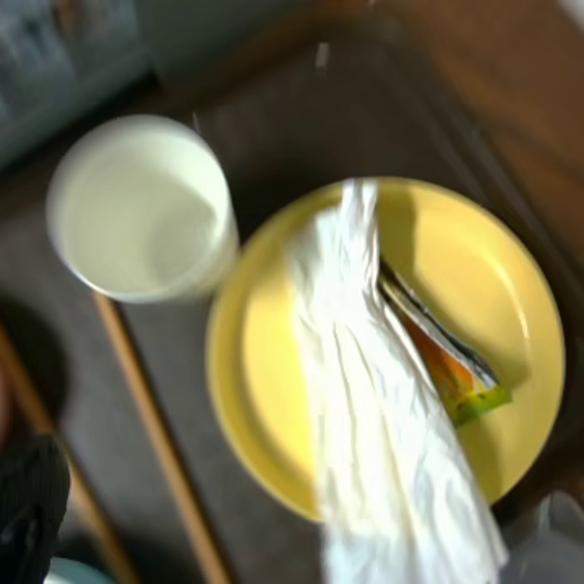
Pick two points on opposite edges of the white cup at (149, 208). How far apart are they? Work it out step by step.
Actual span ≈ 8.0 cm
Edges: (48, 225), (228, 195)
Apparent span = √((228 − 48)² + (225 − 195)²) = 182 px
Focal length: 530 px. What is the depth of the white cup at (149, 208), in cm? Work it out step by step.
Depth = focal length × actual span / apparent span = 530 × 8.0 / 182 = 23.3 cm
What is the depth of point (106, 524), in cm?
29.2
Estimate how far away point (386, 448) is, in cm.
26.8
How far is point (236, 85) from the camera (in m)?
0.334
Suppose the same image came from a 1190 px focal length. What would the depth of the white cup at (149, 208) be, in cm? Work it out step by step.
Depth = focal length × actual span / apparent span = 1190 × 8.0 / 182 = 52.3 cm
